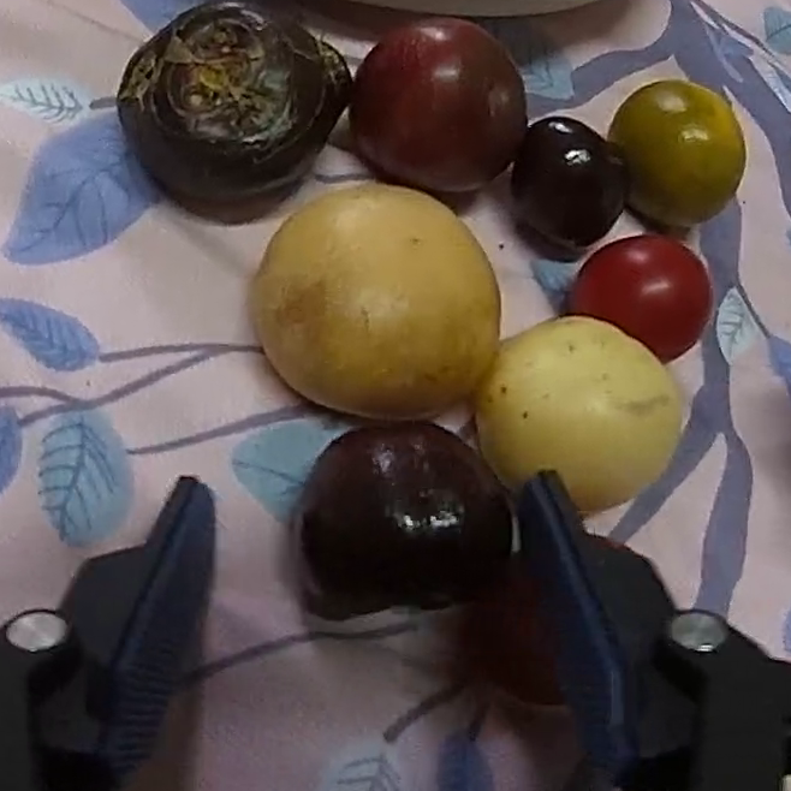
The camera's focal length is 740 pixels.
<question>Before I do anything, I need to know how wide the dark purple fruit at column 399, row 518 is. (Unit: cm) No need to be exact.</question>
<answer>3 cm</answer>
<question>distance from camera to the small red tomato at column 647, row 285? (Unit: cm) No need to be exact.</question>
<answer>15 cm</answer>
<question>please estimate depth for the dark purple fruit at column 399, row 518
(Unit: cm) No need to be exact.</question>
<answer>11 cm</answer>
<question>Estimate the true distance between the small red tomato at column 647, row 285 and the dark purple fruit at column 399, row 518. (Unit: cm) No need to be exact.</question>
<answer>8 cm</answer>
